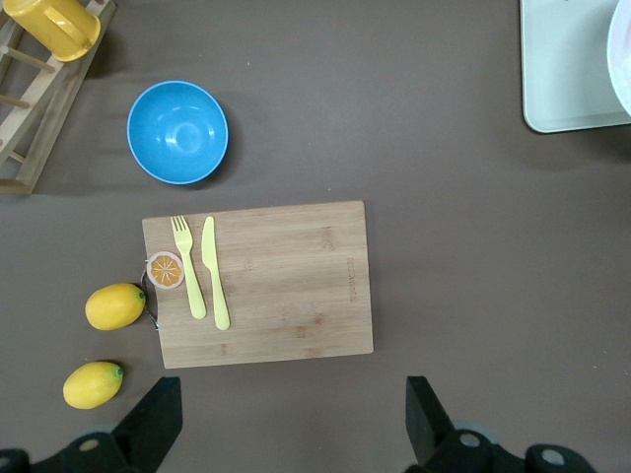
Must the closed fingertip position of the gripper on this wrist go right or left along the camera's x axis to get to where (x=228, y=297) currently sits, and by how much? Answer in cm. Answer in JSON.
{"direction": "left", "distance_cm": 12.7}

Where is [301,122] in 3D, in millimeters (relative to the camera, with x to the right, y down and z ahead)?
(-26, -173, 560)

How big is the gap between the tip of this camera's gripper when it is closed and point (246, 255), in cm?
42.1

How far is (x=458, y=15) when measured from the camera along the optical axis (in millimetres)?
542

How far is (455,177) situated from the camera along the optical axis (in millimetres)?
572

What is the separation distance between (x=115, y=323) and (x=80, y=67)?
0.36 meters

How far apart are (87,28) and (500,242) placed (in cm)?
63.5

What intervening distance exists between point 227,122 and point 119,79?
0.544 feet

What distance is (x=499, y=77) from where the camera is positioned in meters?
0.55

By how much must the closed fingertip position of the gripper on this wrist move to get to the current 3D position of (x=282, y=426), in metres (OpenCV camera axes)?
(-0.049, 0.242, 0.460)

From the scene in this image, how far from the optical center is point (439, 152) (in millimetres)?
567

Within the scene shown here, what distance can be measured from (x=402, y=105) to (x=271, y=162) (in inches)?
8.24

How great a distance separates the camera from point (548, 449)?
9.6 cm

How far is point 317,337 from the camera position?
0.59m

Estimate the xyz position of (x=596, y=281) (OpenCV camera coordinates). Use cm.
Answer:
(43.8, 6.4, 59.5)

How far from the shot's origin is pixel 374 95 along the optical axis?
1.822 ft

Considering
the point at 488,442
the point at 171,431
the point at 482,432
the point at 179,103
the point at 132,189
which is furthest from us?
the point at 482,432

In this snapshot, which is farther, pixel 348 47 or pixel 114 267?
pixel 114 267

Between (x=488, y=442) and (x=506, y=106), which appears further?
(x=506, y=106)

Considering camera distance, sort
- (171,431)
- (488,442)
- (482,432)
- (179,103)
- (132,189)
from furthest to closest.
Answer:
(482,432) → (132,189) → (179,103) → (171,431) → (488,442)

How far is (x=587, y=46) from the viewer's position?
1.798 feet

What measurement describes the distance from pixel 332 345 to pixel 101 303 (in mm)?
341

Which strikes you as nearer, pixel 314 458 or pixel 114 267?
pixel 114 267

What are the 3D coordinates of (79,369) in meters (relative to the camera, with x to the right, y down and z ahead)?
(-0.361, 0.193, 0.571)

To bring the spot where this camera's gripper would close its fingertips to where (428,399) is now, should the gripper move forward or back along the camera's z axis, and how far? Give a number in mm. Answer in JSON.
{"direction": "back", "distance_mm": 36}

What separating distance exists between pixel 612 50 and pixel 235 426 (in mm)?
773

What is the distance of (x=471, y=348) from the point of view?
608 mm
